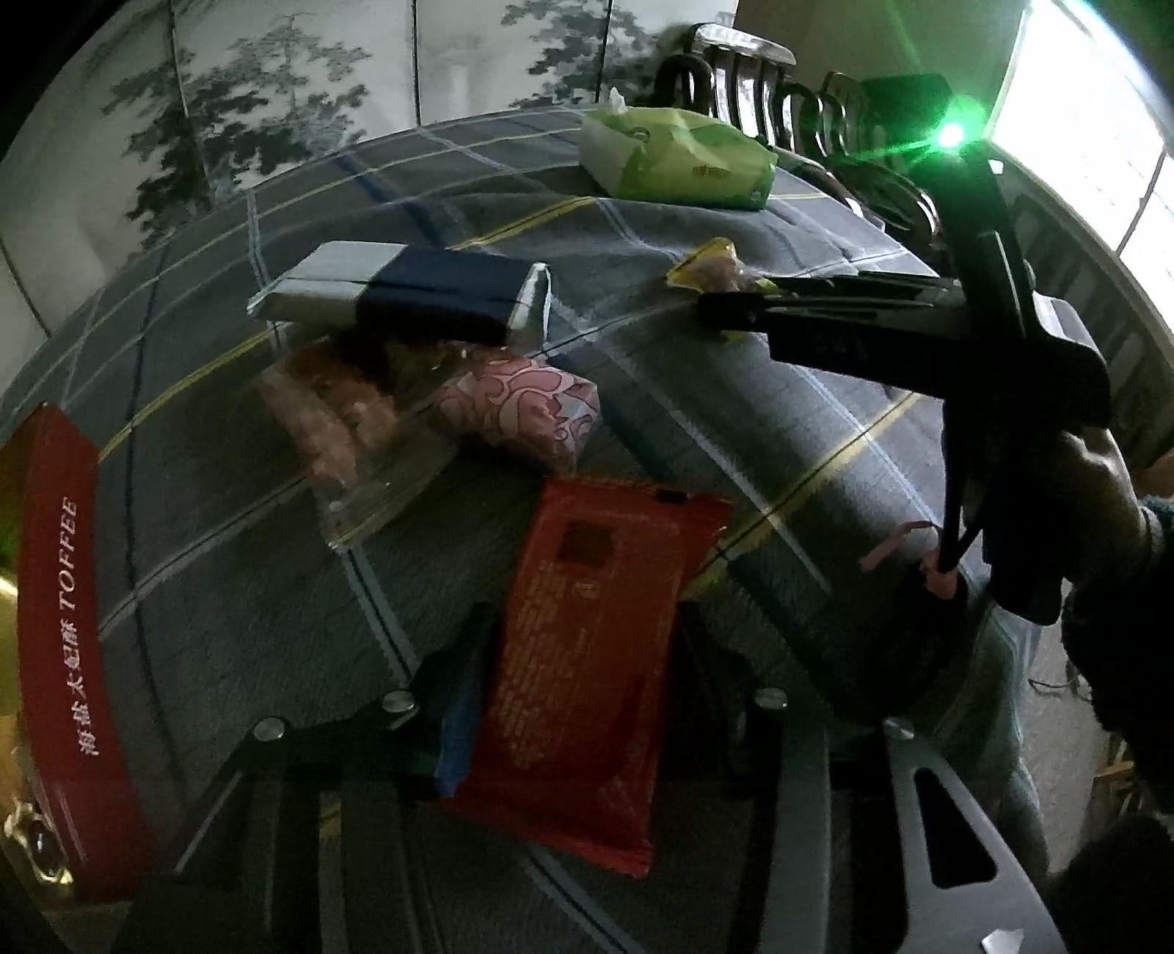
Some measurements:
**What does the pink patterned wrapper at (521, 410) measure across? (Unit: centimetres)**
3.2 cm

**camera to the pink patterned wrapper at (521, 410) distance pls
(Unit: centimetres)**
14.0 cm

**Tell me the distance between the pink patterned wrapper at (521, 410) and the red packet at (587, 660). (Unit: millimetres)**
78 mm

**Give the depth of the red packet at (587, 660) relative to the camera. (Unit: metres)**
0.110 m

